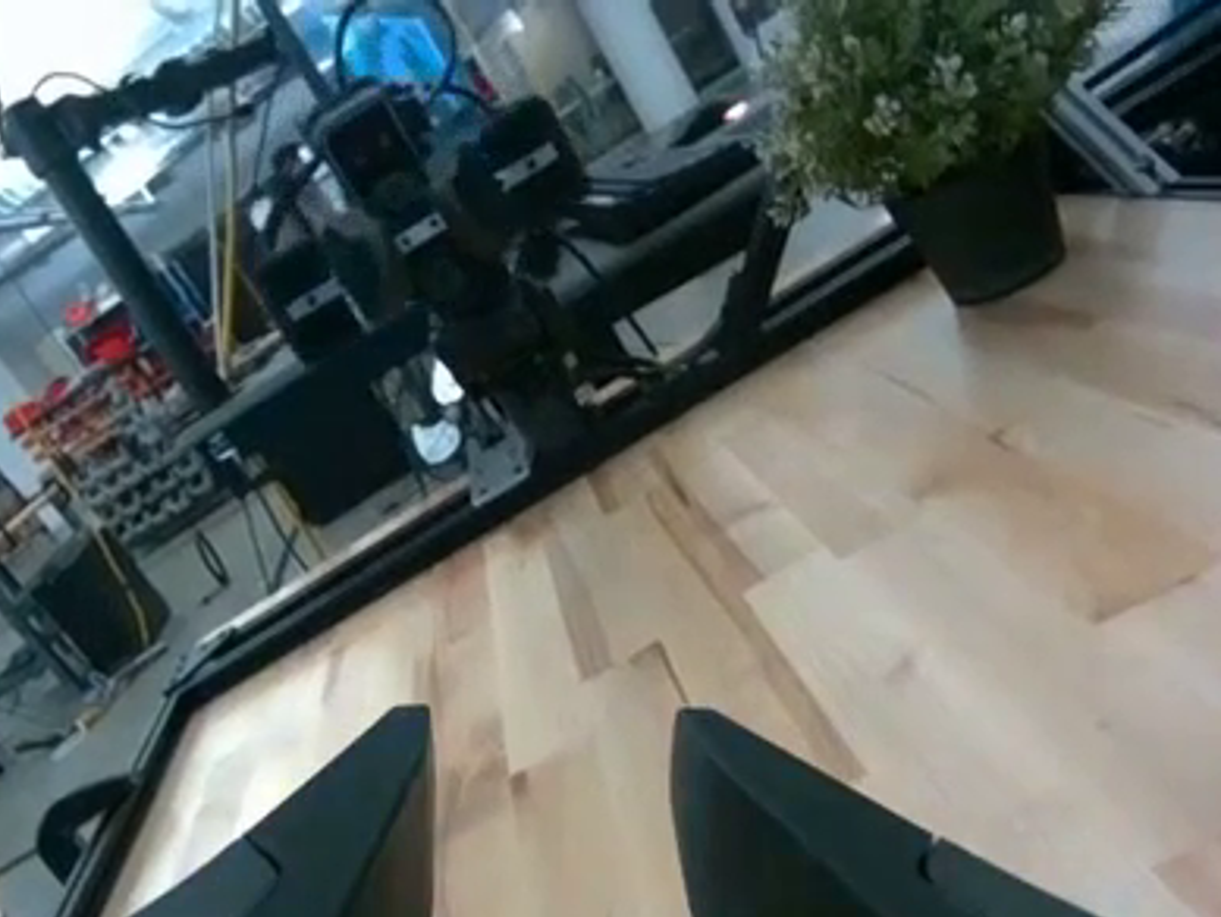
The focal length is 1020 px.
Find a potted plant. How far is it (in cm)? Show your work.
Pixel: (918, 80)
Edges: (764, 152), (1046, 152)
Apparent span = 1046 - 764 = 282 px
True span ≈ 14.7 cm
Depth = focal length · true span / apparent span = 1020 · 14.7 / 282 = 53.2 cm
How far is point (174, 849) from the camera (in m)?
0.614
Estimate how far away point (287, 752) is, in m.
0.622
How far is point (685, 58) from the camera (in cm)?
429.9
